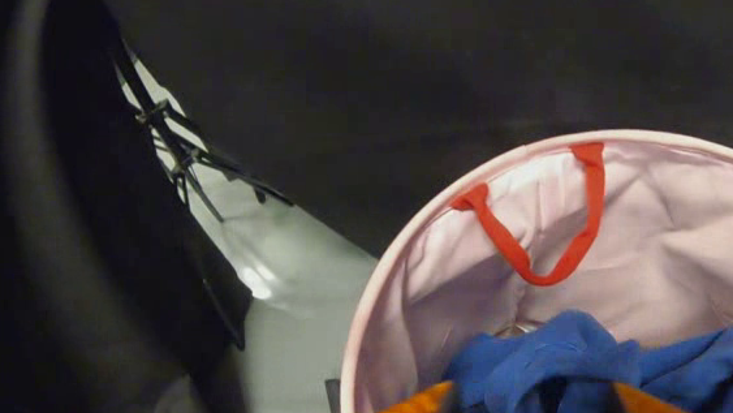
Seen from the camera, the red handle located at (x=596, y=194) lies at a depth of 9.4 in.
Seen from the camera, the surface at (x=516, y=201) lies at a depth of 9.8 in.
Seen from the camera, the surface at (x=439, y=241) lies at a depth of 9.3 in.
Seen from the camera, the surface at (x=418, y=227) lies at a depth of 8.8 in.
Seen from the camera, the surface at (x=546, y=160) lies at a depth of 9.5 in.
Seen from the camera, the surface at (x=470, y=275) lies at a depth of 10.2 in.
